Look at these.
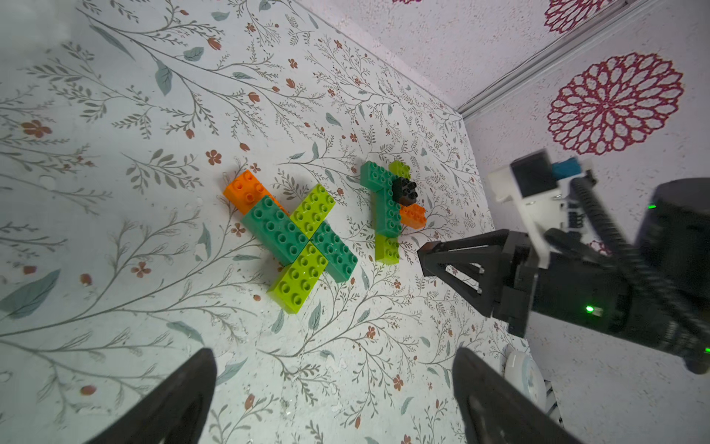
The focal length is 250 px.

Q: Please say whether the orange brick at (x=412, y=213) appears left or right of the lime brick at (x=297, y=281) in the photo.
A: right
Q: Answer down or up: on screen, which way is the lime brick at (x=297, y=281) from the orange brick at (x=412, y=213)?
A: down
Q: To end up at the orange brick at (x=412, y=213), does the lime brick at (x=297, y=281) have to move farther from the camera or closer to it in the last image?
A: farther
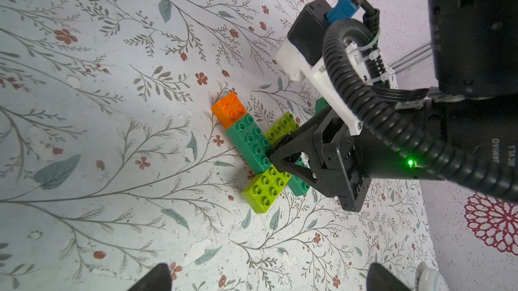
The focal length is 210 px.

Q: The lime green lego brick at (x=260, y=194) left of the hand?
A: yes
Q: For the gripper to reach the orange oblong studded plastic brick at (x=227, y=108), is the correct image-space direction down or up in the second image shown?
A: up
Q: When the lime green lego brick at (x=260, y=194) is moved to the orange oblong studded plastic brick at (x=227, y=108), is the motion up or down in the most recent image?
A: up
